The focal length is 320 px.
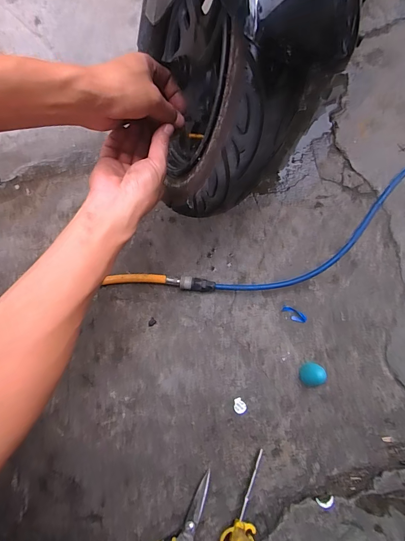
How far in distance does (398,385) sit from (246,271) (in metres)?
0.339

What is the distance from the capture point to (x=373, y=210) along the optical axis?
1.892 feet

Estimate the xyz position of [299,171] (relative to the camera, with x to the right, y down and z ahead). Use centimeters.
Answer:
(21.6, -22.2, 72.0)

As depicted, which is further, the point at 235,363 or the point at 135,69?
the point at 235,363

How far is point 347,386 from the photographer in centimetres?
59.3

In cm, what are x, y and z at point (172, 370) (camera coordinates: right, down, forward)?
(-5.3, 17.5, 56.6)

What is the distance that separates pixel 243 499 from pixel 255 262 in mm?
397

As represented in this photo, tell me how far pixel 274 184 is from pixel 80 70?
492 mm

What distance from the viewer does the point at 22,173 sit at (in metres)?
0.648

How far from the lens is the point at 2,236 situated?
0.611m

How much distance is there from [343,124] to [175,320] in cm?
60.4

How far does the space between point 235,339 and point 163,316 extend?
13.9 cm

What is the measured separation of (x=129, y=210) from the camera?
13.57 inches

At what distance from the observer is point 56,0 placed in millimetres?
782

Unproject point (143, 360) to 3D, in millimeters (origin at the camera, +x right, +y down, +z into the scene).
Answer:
(-105, 156, 564)

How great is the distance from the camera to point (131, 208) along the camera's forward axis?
13.62 inches

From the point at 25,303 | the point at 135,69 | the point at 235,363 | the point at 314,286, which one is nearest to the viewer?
the point at 25,303

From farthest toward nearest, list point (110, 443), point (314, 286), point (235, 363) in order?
point (314, 286), point (235, 363), point (110, 443)

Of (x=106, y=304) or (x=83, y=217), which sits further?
(x=106, y=304)

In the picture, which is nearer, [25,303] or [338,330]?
[25,303]

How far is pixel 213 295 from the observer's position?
0.612 meters

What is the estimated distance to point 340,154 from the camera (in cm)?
74.0

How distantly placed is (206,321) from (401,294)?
38.8 centimetres
